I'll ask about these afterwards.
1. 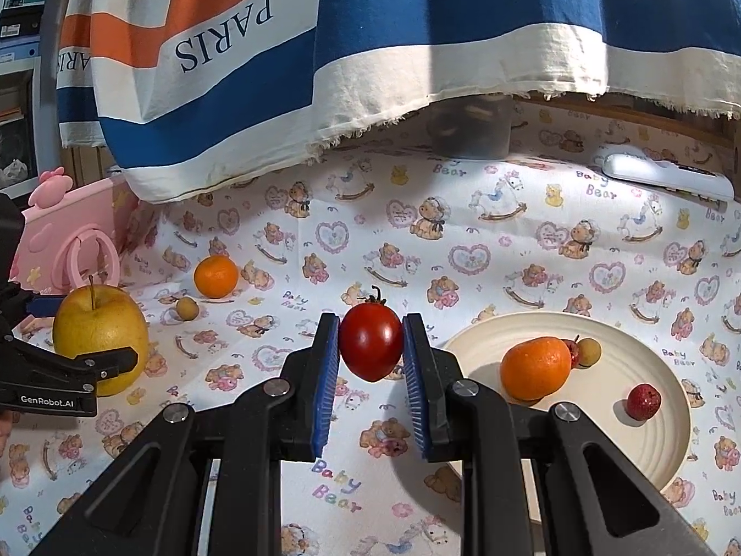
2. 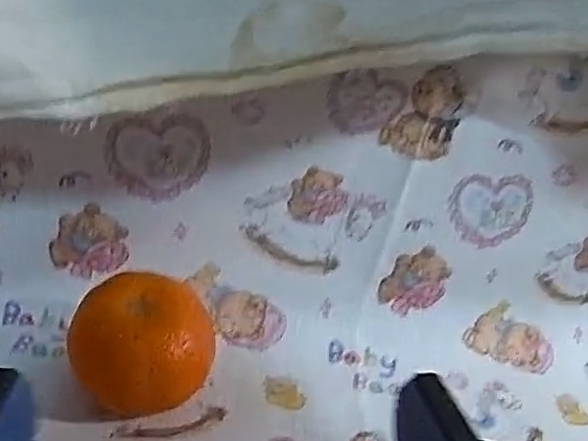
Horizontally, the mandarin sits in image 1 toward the right.
